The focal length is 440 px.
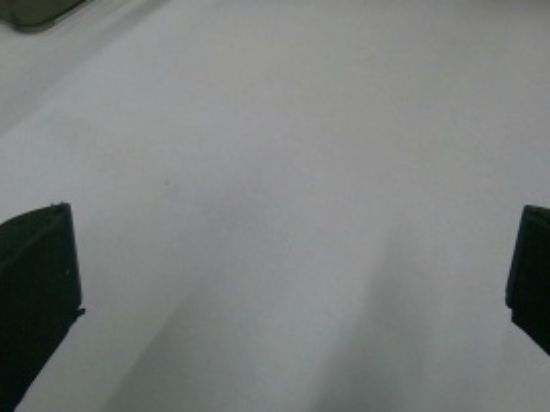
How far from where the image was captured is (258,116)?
0.179 meters

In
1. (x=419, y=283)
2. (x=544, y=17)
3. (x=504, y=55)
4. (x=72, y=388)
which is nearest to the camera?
(x=72, y=388)

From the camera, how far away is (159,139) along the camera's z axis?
0.540 feet

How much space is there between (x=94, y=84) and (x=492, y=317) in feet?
0.557

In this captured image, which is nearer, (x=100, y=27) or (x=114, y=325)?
(x=114, y=325)

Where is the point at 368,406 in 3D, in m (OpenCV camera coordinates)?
(0.025, 0.054, 0.120)

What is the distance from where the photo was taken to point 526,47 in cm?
23.5

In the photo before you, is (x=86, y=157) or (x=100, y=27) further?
(x=100, y=27)

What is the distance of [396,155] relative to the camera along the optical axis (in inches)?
6.96

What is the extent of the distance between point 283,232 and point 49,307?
0.282 feet

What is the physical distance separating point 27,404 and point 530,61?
25.8 centimetres

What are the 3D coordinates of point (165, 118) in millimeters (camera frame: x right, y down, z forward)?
(-43, -35, 171)

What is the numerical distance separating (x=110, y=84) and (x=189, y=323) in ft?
0.357

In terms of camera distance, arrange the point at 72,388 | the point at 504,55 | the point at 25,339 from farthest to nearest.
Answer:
the point at 504,55 → the point at 72,388 → the point at 25,339

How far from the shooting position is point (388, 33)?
0.227 metres

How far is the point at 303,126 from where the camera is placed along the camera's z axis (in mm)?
179

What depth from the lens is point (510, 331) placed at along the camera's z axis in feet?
0.456

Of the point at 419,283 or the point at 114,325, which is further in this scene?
the point at 419,283

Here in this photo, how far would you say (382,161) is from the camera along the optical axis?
17.4 centimetres

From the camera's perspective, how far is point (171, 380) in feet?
0.383

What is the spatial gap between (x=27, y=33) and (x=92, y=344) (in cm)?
15.0

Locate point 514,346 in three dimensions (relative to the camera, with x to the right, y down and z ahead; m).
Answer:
(0.072, 0.042, 0.136)

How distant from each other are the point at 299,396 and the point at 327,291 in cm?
3.3
